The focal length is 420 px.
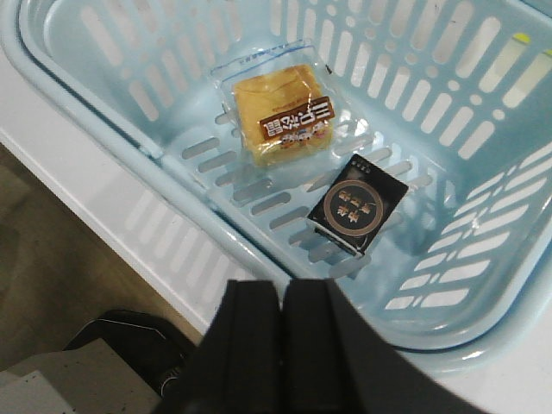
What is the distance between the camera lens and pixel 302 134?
356 mm

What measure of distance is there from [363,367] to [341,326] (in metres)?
0.014

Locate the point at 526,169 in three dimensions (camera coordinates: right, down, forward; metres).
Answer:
(0.158, -0.017, 0.268)

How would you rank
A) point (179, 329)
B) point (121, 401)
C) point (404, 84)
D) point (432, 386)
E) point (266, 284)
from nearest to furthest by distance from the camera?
point (432, 386), point (266, 284), point (404, 84), point (121, 401), point (179, 329)

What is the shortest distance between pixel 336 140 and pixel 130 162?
0.785 feet

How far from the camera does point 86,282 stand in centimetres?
112.2

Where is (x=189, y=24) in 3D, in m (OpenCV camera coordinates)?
(-0.070, -0.144, 0.356)

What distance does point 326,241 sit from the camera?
36.9 cm

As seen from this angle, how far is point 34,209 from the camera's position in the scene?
3.928 feet

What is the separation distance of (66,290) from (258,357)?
118.7cm

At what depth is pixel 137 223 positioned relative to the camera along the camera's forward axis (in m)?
0.390

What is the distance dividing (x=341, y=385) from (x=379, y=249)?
0.303m

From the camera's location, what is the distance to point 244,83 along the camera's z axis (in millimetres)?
374

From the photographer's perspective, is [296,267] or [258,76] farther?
[258,76]

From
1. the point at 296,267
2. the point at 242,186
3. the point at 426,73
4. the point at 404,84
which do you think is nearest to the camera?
the point at 296,267

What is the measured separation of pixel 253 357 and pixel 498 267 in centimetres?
15.7

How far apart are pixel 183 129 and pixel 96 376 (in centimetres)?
69.1

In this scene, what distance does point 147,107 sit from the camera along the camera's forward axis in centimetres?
37.4

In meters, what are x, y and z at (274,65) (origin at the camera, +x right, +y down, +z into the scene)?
(0.001, -0.117, 0.378)

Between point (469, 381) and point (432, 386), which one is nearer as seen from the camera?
point (432, 386)

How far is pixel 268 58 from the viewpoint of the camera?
406mm

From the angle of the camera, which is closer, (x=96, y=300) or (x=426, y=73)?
(x=426, y=73)

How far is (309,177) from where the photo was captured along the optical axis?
0.392 meters
